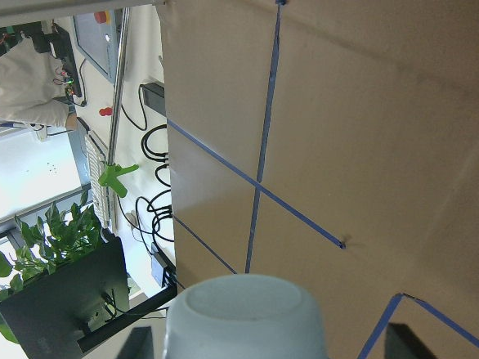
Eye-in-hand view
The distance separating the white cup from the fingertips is 4.5 cm.
